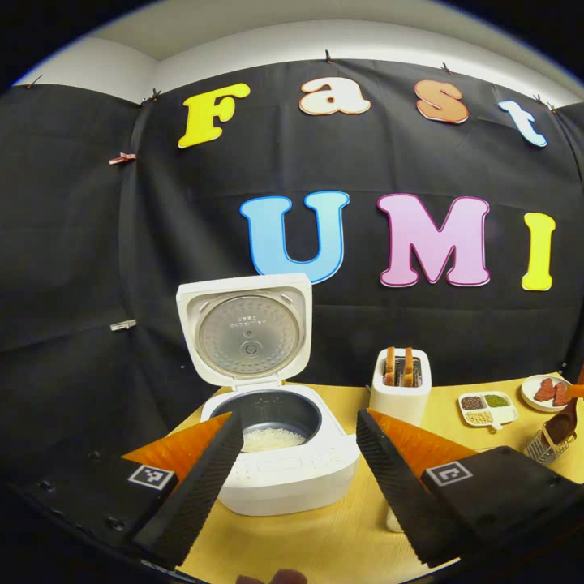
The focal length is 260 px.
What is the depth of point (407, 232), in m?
0.647
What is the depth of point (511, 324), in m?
0.610
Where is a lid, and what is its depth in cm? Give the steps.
Pixel: (245, 315)
Endpoints: (184, 339), (311, 324)
Span in the image = √((311 − 184)² + (339 − 324)²) = 128 px
Actual span ≈ 23.6 cm
Distance from the camera = focal length × actual span ÷ span in the image = 260 × 23.6 ÷ 128 = 47.9 cm
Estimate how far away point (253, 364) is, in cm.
50.0
